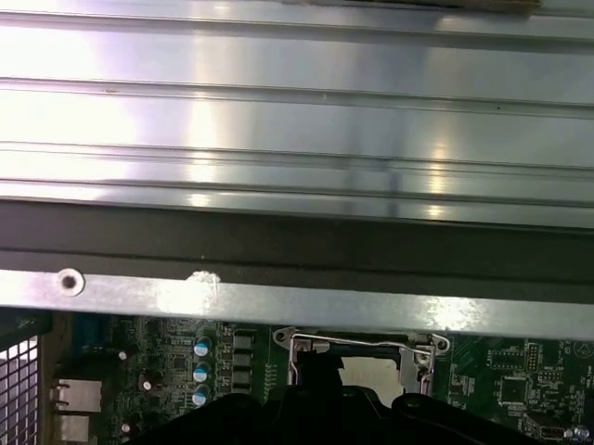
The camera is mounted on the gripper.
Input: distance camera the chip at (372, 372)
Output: 21.0cm
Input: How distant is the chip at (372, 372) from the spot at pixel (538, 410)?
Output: 10.7cm
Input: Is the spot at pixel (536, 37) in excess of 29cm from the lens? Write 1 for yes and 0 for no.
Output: 0
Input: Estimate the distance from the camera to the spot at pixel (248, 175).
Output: 22.4cm
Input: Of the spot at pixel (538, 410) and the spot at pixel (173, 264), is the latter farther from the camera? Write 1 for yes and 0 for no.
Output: 0
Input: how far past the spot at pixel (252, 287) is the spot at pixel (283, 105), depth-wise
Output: 15.7cm
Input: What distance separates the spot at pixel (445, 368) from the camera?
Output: 21.8cm
